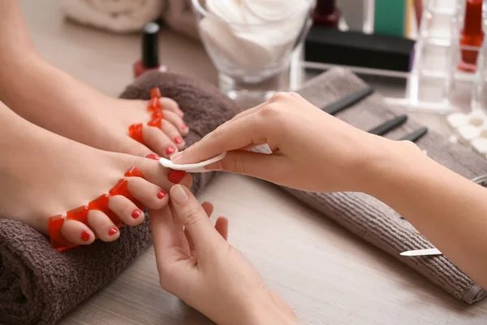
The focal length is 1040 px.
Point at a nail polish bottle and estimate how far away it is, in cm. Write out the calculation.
Pixel: (148, 50)
Edge pixels: (144, 71), (152, 22)
Size in pixels = sqrt((152 - 144)^2 + (71 - 22)^2) = 50 px
Actual size: about 5.0 cm
Distance = focal length * actual size / size in pixels = 1040 * 5.0 / 50 = 104.0 cm
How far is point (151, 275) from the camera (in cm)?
85.7
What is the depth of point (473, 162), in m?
0.929
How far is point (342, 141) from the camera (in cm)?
76.4
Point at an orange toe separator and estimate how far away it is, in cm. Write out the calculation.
Pixel: (92, 205)
Edge pixels: (50, 239), (144, 177)
Size in pixels = sqrt((144 - 50)^2 + (239 - 177)^2) = 113 px
Actual size: about 9.0 cm
Distance = focal length * actual size / size in pixels = 1040 * 9.0 / 113 = 82.8 cm
